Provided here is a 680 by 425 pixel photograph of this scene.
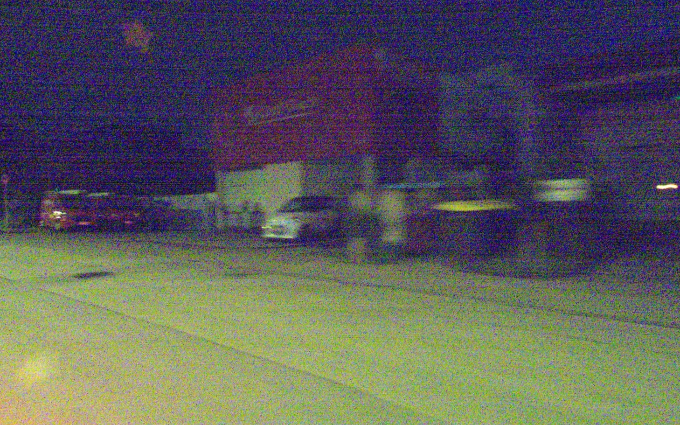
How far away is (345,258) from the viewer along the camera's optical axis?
1100 cm

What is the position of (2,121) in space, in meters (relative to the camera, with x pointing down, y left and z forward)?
(-7.15, 27.28, 36.96)

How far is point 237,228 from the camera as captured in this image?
76.6ft

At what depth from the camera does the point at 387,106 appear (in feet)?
59.8

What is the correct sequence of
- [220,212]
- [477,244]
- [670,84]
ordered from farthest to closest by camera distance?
[220,212], [670,84], [477,244]

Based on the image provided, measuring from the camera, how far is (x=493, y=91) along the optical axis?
26618mm

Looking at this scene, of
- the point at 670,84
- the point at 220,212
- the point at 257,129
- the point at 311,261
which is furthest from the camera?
the point at 220,212

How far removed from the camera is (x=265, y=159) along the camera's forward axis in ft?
69.8

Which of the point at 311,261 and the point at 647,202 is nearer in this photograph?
the point at 311,261

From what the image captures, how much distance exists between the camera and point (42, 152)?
45.9 metres

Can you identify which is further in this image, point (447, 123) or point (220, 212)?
point (220, 212)

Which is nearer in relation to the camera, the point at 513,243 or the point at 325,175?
the point at 513,243

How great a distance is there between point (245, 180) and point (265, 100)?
157 inches

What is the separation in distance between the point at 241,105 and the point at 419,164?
9.01 metres

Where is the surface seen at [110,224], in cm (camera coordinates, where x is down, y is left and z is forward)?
(68, 1341, 2703)

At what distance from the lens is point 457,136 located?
23.1 metres

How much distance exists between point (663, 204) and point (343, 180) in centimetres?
1126

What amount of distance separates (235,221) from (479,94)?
14568mm

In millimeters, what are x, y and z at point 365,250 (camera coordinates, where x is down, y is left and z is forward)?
(848, -595, 10754)

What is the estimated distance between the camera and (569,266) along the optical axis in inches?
339

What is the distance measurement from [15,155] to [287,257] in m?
39.6

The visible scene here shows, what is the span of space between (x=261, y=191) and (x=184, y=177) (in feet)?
130

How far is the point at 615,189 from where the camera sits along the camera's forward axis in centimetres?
974
